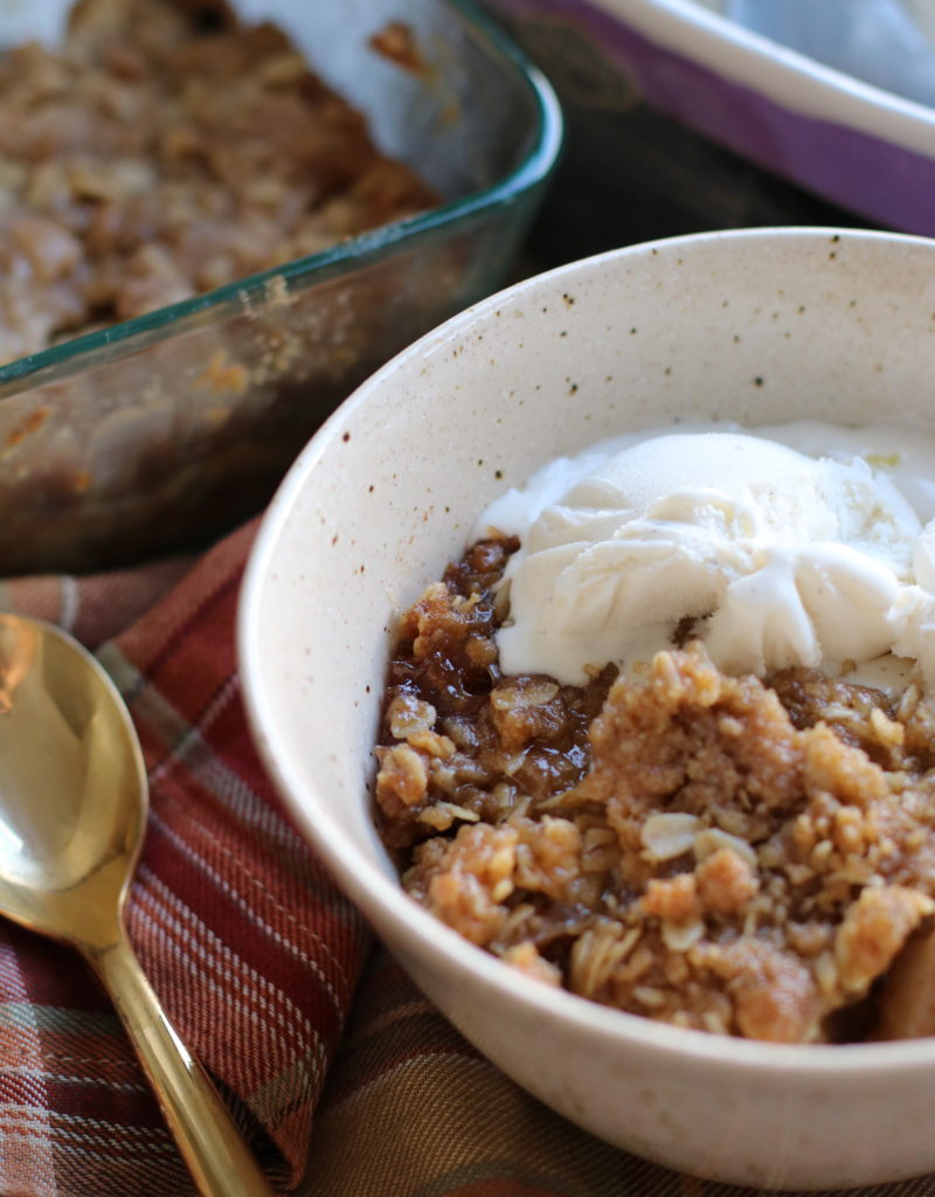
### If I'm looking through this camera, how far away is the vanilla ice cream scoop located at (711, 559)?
about 29.4 cm

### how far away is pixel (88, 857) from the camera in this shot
about 33.7 cm

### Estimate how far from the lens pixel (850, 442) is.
about 33.8 cm

